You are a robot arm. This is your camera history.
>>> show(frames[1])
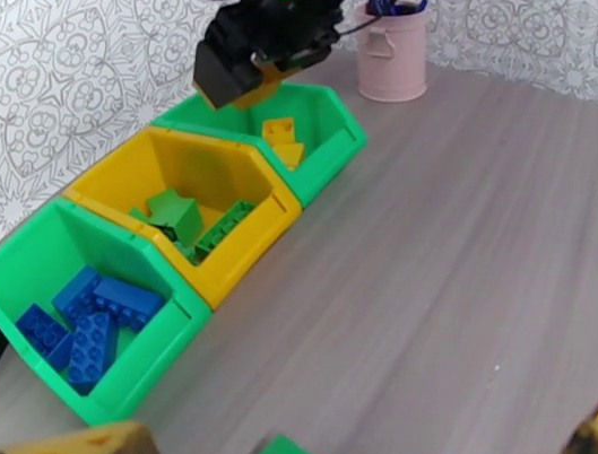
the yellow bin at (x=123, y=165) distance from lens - 427 mm
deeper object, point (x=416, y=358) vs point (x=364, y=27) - Point (x=364, y=27)
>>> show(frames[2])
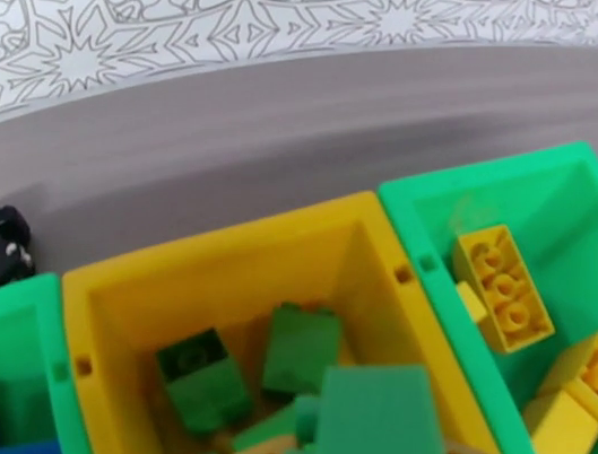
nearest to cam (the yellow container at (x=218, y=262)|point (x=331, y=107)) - The yellow container at (x=218, y=262)
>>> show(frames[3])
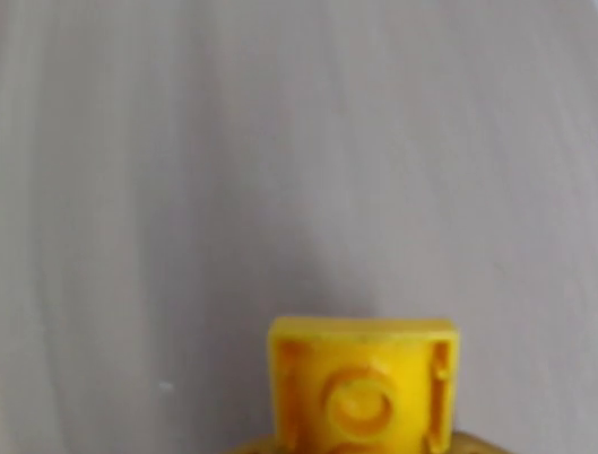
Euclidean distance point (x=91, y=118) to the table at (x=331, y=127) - 103 mm
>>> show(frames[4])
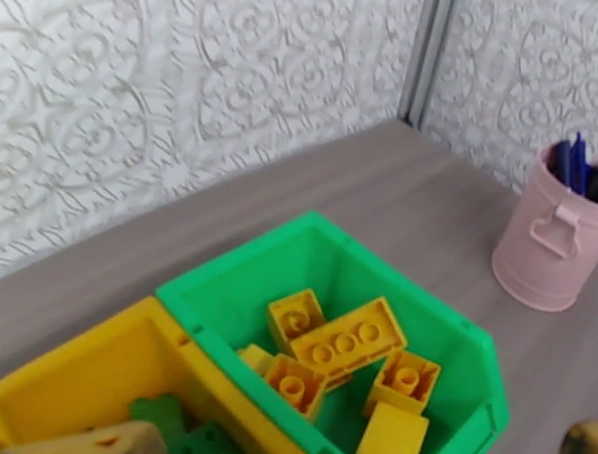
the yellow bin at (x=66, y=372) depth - 209 mm
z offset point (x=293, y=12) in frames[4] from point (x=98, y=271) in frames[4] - 79 mm
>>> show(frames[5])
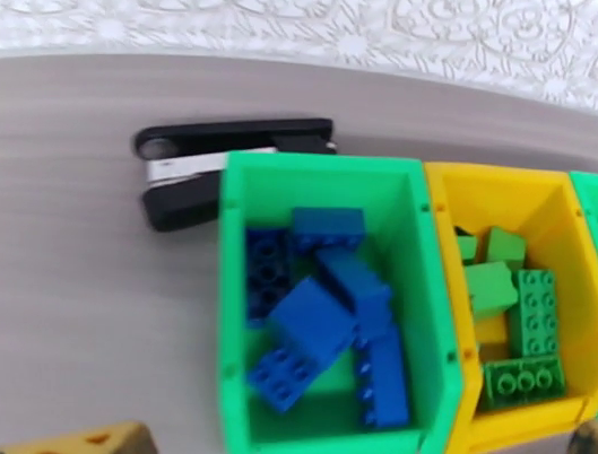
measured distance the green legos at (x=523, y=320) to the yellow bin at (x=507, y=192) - 91 mm
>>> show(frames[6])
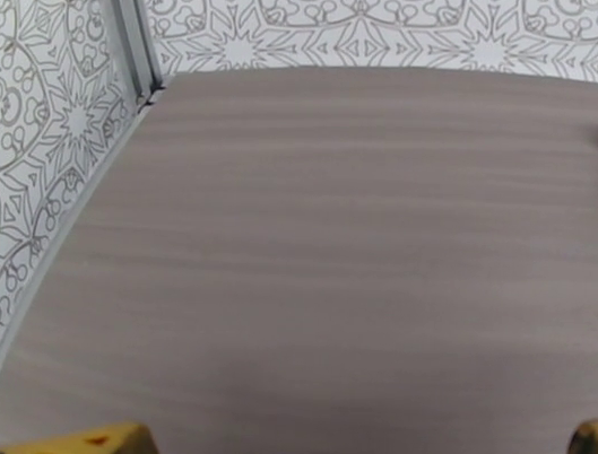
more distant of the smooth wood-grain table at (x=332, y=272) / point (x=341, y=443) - The smooth wood-grain table at (x=332, y=272)
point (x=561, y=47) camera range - 374 mm
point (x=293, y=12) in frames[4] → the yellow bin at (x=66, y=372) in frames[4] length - 377 mm
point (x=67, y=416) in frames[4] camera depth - 220 mm
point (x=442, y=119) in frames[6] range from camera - 333 mm
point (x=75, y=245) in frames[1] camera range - 396 mm
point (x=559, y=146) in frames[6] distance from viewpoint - 298 mm
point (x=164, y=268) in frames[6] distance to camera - 262 mm
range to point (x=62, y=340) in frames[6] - 233 mm
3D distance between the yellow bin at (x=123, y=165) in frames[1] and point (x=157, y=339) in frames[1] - 199 mm
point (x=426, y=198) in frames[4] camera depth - 474 mm
